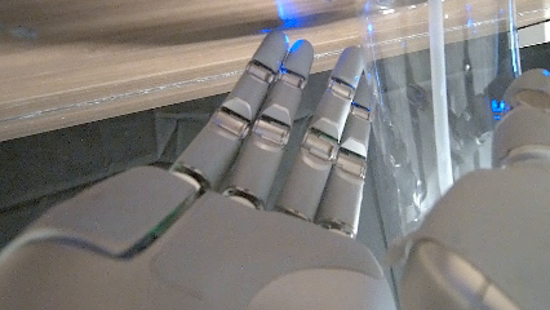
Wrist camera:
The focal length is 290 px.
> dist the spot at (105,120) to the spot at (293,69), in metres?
0.554 metres
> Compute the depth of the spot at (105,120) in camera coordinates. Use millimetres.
It's 581 millimetres away.
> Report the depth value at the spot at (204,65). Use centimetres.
It's about 23.3 centimetres away.
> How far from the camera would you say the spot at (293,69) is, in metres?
0.129 metres or so.
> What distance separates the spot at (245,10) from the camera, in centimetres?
Close to 12.4 centimetres.
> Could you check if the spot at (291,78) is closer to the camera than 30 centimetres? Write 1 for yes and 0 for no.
1
